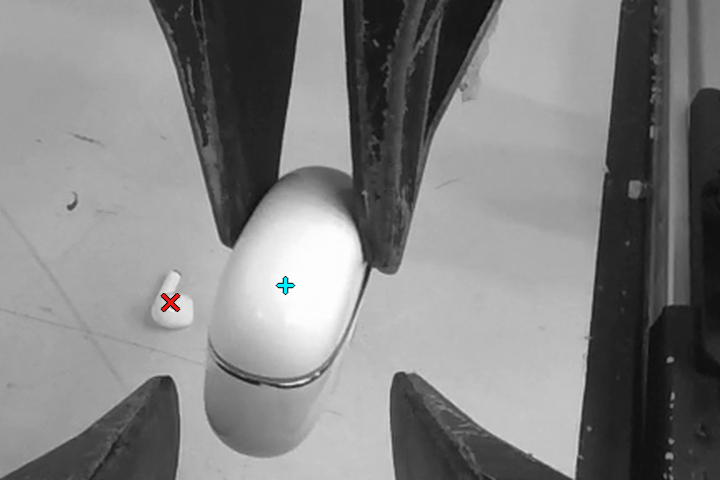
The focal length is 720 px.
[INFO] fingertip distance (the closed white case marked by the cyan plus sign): 3.7 centimetres
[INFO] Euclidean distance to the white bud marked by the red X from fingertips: 17.4 centimetres
